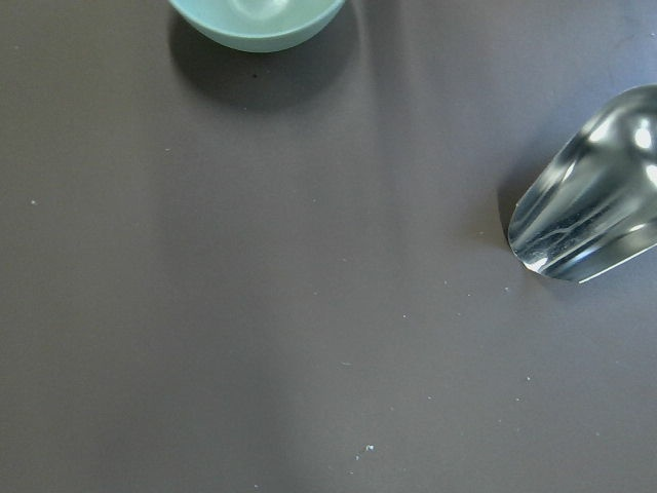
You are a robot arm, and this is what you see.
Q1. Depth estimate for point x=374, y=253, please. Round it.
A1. Roughly 33 centimeters

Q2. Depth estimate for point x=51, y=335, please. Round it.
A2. Roughly 32 centimeters

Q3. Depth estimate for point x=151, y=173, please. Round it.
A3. Roughly 33 centimeters

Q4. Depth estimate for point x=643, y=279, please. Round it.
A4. Roughly 34 centimeters

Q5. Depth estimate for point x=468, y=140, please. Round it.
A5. Roughly 34 centimeters

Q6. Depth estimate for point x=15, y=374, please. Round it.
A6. Roughly 31 centimeters

